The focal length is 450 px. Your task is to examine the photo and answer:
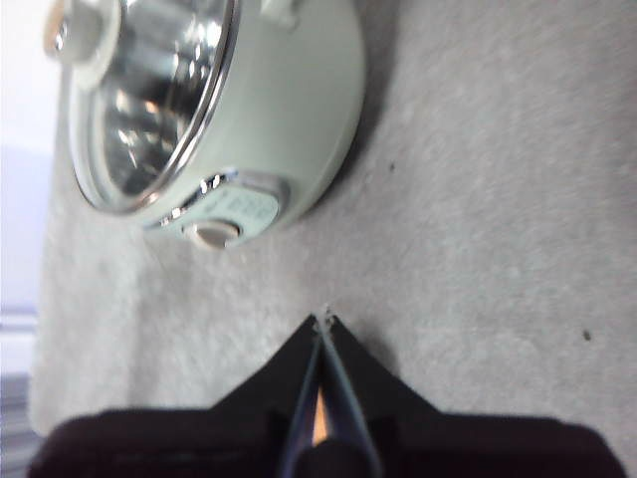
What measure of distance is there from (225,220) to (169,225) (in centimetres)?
3.9

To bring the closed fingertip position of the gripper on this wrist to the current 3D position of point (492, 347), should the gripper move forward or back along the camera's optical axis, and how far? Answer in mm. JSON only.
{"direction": "forward", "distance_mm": 136}

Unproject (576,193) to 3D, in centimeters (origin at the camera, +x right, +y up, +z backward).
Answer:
(13.8, 2.4, -25.0)

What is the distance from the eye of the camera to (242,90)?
10.44 inches

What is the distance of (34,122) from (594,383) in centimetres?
96.6

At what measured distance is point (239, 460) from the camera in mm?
53

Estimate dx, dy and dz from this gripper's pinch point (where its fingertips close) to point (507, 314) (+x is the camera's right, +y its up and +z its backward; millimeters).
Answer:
(107, -20, -133)

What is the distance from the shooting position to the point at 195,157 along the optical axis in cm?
27.2

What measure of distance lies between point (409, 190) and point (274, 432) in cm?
27.7

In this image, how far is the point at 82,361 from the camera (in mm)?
664

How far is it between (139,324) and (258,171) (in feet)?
1.164

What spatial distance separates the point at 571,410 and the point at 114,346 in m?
0.548

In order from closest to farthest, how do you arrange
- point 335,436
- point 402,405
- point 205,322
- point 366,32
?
point 402,405, point 335,436, point 366,32, point 205,322

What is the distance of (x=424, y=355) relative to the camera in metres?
0.299

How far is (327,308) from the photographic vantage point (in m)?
0.361

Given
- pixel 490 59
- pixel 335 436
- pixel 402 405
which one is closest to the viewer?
pixel 402 405

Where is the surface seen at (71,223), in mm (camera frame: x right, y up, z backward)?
(-435, 24, -768)

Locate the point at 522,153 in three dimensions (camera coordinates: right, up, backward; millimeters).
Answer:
(118, 51, -273)

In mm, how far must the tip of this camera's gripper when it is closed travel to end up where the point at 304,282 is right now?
251

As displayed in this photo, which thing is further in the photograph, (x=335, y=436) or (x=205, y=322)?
(x=205, y=322)

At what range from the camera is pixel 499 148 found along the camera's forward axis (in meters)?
0.282

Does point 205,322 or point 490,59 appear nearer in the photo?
point 490,59

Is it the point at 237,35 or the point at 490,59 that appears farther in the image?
the point at 490,59

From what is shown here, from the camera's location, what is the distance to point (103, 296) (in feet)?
2.114

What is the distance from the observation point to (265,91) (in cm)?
27.8

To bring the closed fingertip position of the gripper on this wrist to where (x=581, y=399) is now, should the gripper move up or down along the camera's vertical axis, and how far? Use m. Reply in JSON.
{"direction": "down", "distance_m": 0.059}

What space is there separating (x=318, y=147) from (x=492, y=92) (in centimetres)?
11.9
